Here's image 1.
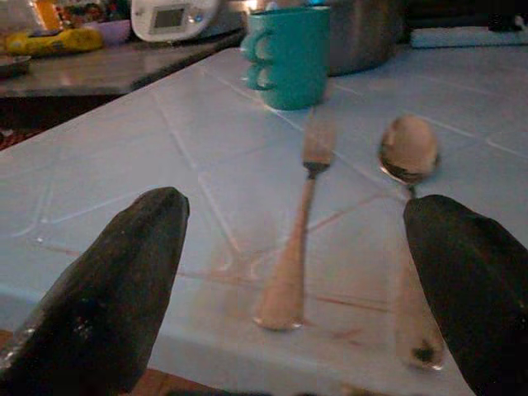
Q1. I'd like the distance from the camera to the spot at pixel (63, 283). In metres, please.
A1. around 0.06 meters

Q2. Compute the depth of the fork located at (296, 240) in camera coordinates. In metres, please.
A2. around 0.18 meters

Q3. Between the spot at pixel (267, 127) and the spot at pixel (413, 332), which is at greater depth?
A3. the spot at pixel (267, 127)

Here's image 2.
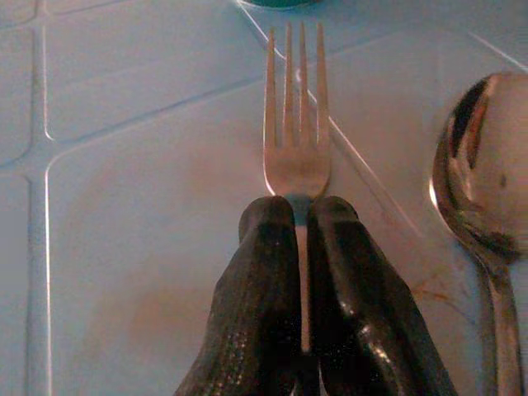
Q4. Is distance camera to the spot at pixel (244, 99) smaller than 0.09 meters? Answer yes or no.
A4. no

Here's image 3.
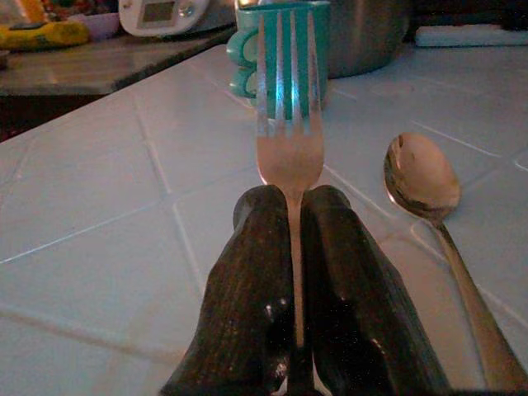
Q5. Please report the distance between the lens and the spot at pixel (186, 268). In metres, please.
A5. around 0.16 meters

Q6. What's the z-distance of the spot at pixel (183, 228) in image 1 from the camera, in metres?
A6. around 0.10 meters

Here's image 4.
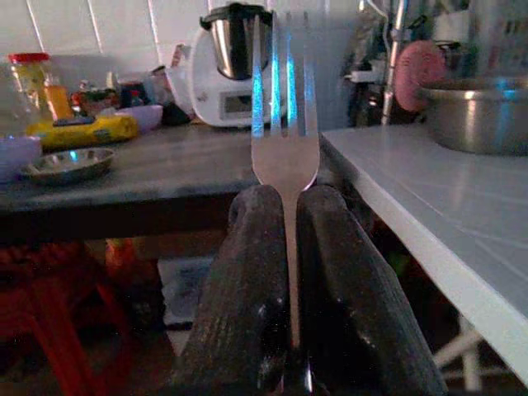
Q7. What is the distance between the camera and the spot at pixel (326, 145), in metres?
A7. around 0.71 meters

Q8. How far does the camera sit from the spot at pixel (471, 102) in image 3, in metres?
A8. around 0.30 meters

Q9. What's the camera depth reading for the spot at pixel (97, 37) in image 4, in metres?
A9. around 0.98 meters

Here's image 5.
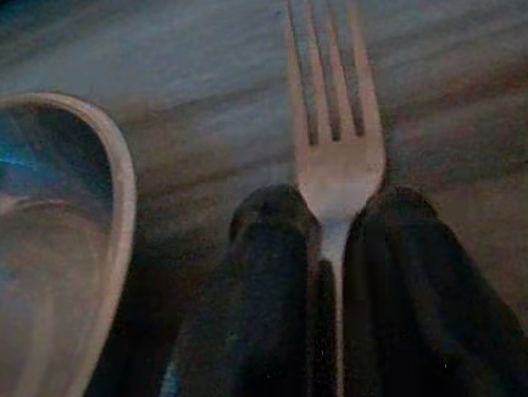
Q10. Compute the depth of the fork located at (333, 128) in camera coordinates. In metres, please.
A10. around 0.13 meters

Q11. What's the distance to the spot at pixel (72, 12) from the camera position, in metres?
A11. around 0.25 meters

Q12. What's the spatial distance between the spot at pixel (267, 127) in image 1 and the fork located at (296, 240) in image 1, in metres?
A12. around 0.16 meters

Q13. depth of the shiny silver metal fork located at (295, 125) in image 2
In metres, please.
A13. around 0.13 meters

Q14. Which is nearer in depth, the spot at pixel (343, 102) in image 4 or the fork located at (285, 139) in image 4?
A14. the fork located at (285, 139) in image 4

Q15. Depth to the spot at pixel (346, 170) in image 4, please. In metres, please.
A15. around 0.58 meters

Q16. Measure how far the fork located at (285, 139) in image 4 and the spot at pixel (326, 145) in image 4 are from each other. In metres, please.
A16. around 0.61 meters

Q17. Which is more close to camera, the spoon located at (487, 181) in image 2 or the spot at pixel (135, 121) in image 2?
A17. the spoon located at (487, 181) in image 2

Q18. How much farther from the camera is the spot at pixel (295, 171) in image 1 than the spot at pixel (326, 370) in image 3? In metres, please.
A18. 0.17 meters

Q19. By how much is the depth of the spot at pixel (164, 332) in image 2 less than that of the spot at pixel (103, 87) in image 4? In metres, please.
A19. 0.95 meters

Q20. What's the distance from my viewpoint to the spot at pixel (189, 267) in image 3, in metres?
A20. around 0.16 meters

